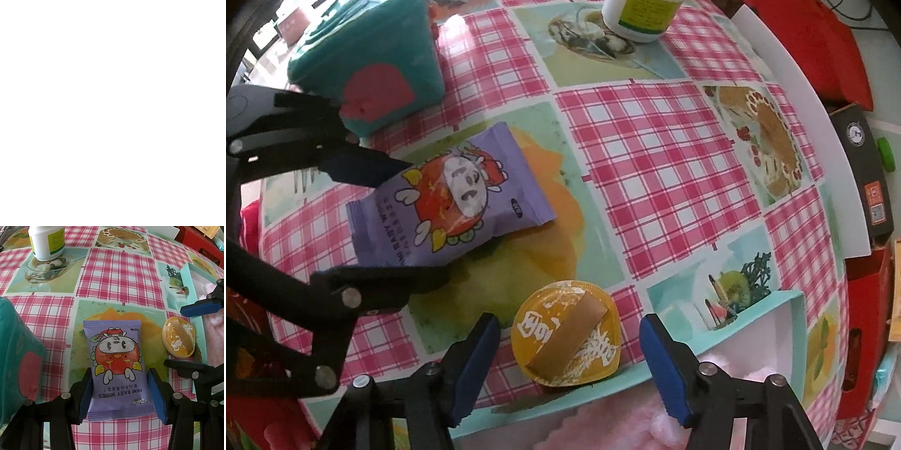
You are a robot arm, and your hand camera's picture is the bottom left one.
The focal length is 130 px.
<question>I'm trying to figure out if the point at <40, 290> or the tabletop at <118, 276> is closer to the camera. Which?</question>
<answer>point at <40, 290></answer>
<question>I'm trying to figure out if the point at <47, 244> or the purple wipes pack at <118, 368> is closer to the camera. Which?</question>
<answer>purple wipes pack at <118, 368></answer>
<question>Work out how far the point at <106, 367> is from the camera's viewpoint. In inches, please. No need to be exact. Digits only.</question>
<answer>4</answer>
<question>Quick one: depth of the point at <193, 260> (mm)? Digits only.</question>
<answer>257</answer>
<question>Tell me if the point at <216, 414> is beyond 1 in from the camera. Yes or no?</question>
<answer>yes</answer>
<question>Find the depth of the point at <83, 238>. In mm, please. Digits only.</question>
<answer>204</answer>
